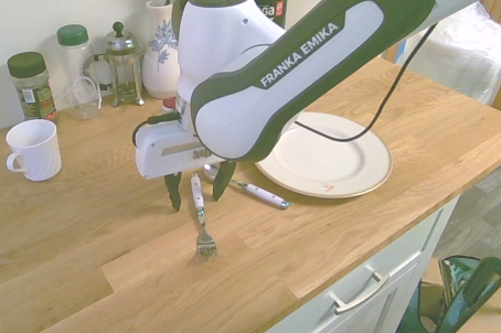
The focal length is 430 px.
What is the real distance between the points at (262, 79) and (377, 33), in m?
0.10
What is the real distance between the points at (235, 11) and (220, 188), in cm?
32.2
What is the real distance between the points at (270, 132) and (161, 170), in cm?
24.1
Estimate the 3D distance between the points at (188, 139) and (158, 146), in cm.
4.3
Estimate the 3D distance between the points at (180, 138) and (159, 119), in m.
0.04
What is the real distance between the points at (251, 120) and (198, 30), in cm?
14.1
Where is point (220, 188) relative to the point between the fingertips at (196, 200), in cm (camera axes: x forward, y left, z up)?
-0.5, -3.8, 2.0
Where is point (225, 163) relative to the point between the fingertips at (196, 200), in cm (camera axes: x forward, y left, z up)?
-4.6, -4.4, 6.2
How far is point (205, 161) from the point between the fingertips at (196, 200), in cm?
10.5
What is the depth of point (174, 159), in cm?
60.2
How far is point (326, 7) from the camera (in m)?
0.33
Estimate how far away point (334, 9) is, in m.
0.33
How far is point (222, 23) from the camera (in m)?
0.47
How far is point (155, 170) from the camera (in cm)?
60.1
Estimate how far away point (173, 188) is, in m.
0.65
